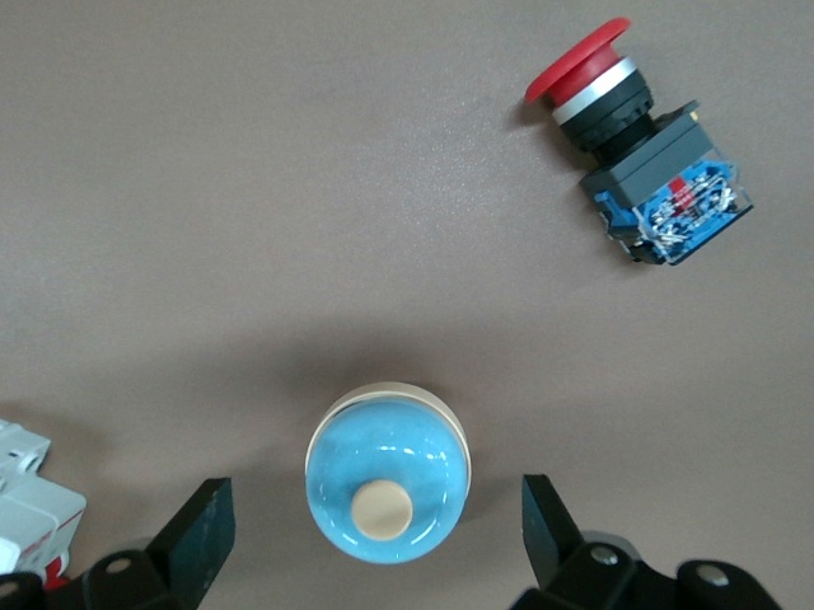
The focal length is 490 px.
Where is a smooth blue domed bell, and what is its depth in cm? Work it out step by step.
Position in the image: (388, 487)
Edge pixels: (387, 383), (387, 563)
Span in pixels = 563 - 383 = 180 px
Physical span ~ 6.3 cm
Depth = focal length * physical span / span in pixels = 490 * 6.3 / 180 = 17.1 cm
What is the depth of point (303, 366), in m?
0.20
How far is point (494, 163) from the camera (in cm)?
18.6
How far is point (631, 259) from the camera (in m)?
0.19
